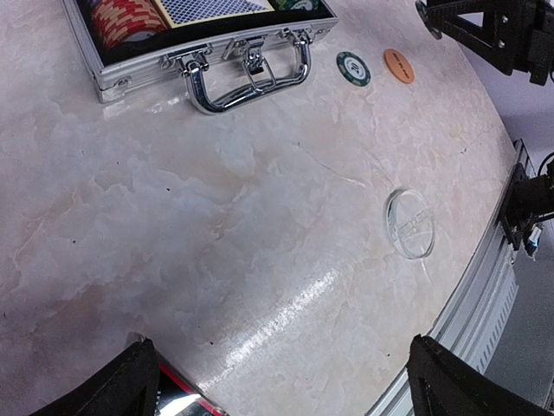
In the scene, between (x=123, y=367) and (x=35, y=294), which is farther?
(x=35, y=294)

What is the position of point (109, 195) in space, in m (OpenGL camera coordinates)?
(-0.093, 0.007, -0.152)

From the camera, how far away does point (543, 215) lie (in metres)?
0.362

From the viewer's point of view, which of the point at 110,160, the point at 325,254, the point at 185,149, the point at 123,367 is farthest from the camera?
the point at 325,254

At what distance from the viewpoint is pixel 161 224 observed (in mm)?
162

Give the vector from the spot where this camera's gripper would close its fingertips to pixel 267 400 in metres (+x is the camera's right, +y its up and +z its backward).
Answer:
(-0.008, -0.068, -0.070)

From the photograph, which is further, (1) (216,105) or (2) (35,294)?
(1) (216,105)

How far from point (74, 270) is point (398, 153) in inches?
10.72

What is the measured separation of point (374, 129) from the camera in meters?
0.262

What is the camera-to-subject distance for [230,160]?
7.50 inches

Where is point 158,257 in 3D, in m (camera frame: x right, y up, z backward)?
(-0.065, -0.027, -0.157)

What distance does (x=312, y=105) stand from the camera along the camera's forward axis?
234 millimetres

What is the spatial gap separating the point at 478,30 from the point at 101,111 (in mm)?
280

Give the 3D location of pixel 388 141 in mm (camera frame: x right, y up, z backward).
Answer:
(102, 62, -267)

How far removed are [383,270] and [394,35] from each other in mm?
301

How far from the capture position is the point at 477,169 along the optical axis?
0.353 m

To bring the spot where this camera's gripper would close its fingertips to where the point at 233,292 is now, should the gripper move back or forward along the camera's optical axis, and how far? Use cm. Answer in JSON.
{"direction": "forward", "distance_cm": 7.8}

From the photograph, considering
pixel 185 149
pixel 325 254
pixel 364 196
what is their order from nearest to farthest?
pixel 185 149 → pixel 325 254 → pixel 364 196

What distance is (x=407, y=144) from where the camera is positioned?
28.1 centimetres

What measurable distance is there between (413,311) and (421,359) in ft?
0.567

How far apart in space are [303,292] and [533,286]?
0.483 metres

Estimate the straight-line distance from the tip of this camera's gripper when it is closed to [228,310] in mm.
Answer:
80

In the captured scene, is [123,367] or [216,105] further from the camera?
[216,105]

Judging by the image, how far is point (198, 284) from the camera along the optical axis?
0.164 m

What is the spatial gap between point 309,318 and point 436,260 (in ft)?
0.501

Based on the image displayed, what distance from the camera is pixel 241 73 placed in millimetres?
209

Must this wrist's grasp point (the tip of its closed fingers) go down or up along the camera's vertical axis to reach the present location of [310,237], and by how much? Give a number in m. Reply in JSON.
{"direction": "up", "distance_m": 0.031}
